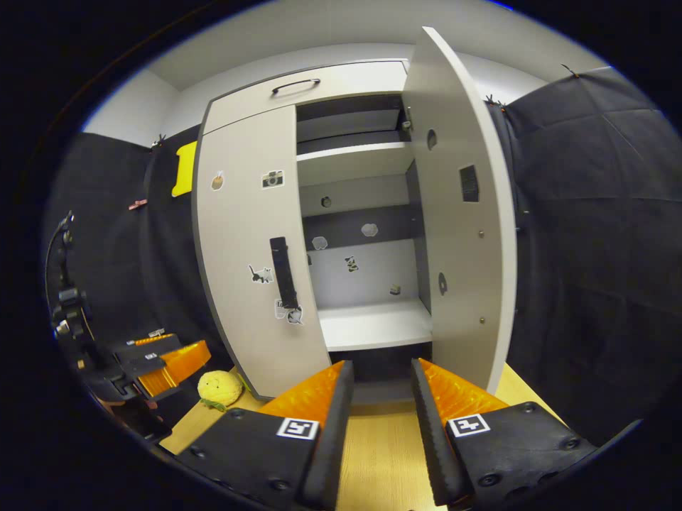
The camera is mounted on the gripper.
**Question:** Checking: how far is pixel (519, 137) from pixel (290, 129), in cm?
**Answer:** 89.2 cm

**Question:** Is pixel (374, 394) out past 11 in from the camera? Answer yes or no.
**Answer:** yes

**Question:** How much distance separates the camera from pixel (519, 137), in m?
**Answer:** 0.590 m

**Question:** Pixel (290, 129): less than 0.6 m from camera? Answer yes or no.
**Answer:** yes

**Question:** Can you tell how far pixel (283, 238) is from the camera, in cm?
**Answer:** 35.7 cm

